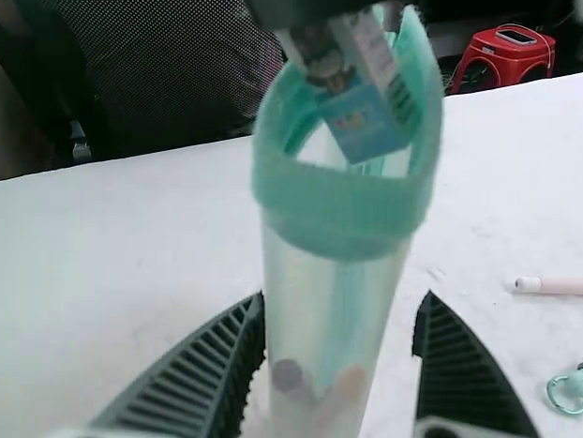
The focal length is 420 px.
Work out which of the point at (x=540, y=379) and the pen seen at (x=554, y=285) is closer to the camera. the point at (x=540, y=379)
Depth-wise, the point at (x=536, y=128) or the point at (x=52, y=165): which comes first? the point at (x=536, y=128)
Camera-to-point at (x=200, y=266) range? about 0.344 meters
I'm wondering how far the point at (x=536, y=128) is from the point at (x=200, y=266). about 0.413 meters
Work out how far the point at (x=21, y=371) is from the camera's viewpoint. about 0.278 meters
